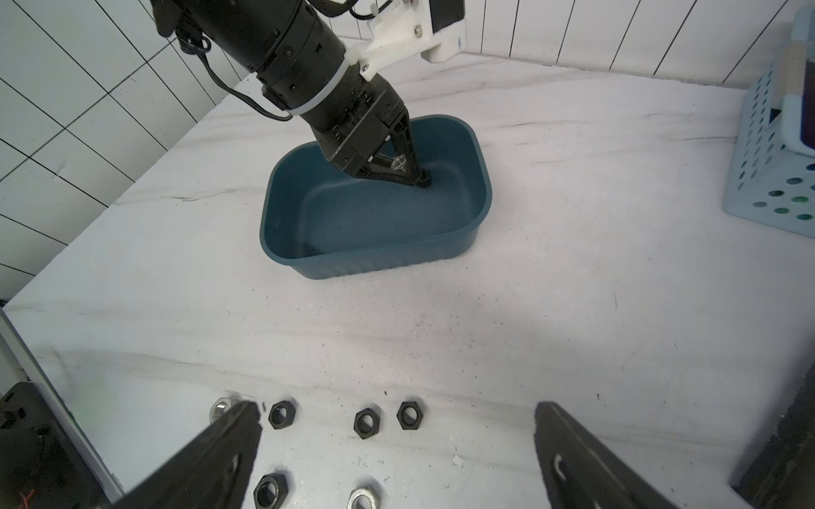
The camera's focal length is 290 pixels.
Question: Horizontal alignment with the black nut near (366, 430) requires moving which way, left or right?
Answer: Left.

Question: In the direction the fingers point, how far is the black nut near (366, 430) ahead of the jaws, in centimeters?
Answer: Roughly 10.1 cm.

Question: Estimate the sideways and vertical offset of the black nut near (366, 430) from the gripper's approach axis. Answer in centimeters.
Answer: 2.8 cm left, 15.9 cm down.

